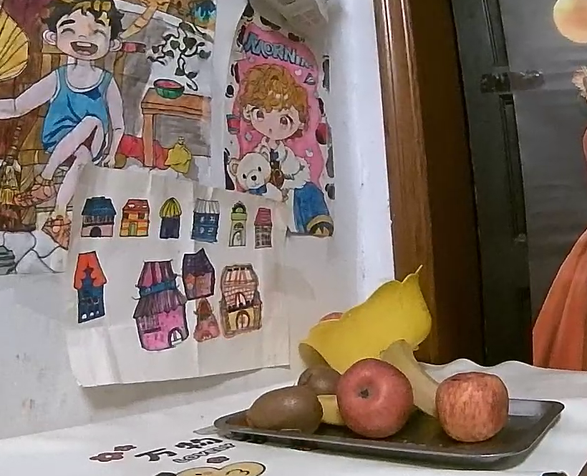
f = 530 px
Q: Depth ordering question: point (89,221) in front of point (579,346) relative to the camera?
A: Yes
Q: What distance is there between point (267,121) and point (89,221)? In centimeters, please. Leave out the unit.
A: 35.9
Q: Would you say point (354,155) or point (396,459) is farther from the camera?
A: point (354,155)
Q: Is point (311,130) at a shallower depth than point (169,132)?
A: No
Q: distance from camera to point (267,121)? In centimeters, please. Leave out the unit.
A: 85.5
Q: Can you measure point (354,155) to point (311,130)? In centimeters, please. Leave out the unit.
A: 12.8
